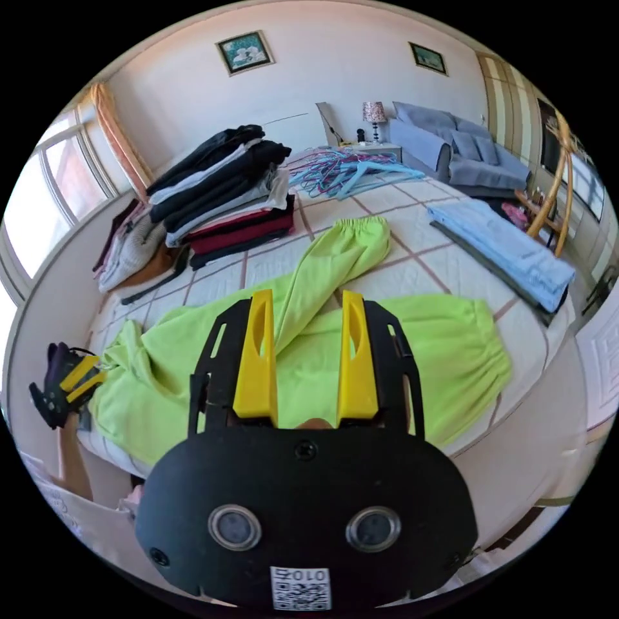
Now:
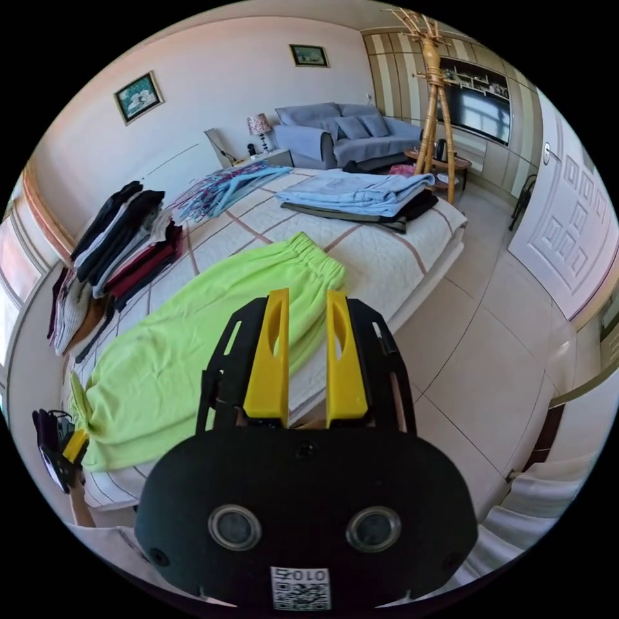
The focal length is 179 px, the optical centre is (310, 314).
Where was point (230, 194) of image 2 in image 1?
[357, 179]
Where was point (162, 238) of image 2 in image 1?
[283, 205]
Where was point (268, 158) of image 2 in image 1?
[379, 149]
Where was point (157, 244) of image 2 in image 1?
[273, 210]
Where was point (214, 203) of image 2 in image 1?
[336, 182]
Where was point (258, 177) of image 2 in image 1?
[386, 171]
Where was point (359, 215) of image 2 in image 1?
[522, 288]
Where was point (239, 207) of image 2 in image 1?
[372, 201]
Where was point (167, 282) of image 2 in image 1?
[275, 262]
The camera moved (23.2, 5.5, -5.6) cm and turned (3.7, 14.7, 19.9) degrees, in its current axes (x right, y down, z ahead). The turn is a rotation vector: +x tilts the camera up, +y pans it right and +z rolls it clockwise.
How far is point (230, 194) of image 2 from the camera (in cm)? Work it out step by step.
Same point in image 1: (357, 179)
Lens distortion: too large to triangulate
Depth by eye ≈ 73.1 cm
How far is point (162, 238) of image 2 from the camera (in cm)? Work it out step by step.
Same point in image 1: (283, 205)
Lens distortion: too large to triangulate
Depth by eye ≈ 45.0 cm
